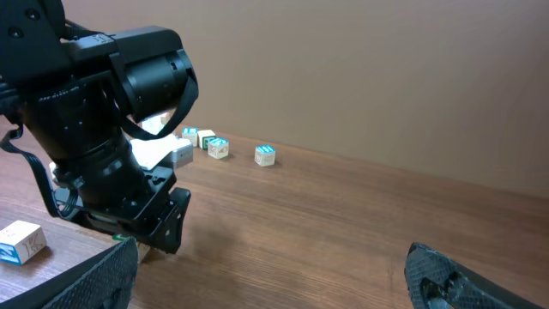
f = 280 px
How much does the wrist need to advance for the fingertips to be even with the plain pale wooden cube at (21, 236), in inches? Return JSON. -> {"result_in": 6}
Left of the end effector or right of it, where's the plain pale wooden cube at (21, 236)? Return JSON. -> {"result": "left"}
